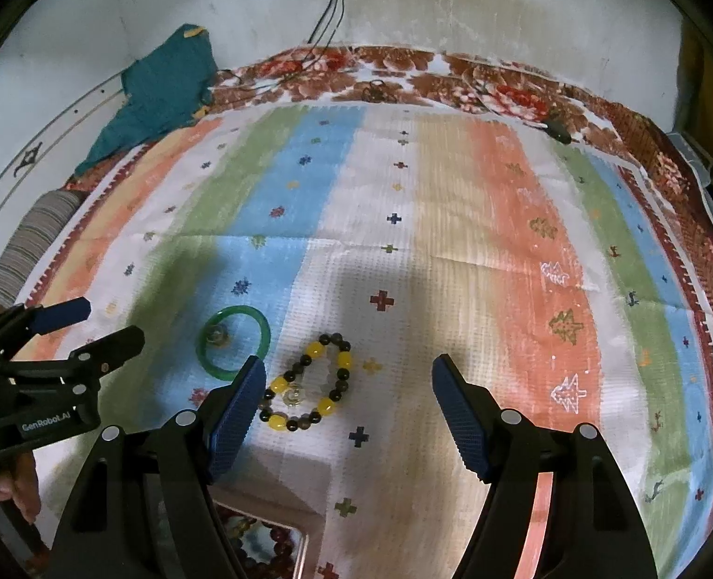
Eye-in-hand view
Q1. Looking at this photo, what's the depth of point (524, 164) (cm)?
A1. 38.2

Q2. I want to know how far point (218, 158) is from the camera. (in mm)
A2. 425

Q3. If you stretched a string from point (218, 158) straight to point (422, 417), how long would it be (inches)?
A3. 19.5

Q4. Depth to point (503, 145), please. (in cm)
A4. 41.2

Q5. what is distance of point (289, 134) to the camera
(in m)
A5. 0.446

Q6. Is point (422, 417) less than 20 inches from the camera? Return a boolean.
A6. True

